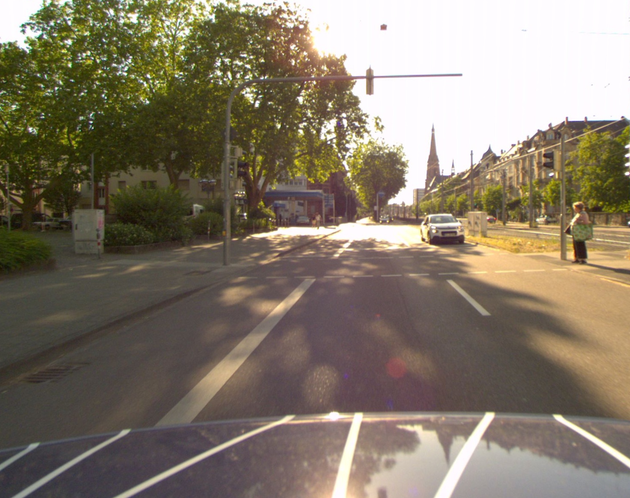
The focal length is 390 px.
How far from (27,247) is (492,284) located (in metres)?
11.2

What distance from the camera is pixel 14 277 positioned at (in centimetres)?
1008

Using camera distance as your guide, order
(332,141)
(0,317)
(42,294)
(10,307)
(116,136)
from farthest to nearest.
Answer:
(332,141)
(116,136)
(42,294)
(10,307)
(0,317)

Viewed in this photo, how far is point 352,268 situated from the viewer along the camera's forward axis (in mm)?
11849

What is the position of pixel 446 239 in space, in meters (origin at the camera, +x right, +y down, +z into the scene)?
(6.29, -0.46, 17.63)

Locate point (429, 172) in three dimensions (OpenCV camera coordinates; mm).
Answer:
(15598, -10171, 49605)

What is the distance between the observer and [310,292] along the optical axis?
8.37 metres

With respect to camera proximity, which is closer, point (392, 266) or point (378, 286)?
point (378, 286)

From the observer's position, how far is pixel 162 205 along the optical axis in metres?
17.3

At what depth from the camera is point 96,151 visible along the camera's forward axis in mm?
32311

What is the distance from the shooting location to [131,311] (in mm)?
6909

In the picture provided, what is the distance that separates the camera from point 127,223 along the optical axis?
671 inches

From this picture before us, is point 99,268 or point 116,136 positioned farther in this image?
point 116,136

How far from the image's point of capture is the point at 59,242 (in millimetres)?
21417

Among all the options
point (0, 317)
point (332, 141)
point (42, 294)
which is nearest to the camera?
point (0, 317)

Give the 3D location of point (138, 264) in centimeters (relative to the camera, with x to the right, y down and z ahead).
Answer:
(-537, 44, 1293)

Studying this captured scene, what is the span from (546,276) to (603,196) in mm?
49359

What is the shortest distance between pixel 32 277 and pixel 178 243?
7312 mm

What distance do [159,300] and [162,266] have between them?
533 centimetres

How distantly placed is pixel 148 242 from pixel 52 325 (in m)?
9.77

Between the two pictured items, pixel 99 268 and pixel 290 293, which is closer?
pixel 290 293

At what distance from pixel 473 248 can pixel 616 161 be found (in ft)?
143

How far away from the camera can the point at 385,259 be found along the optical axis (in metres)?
13.7
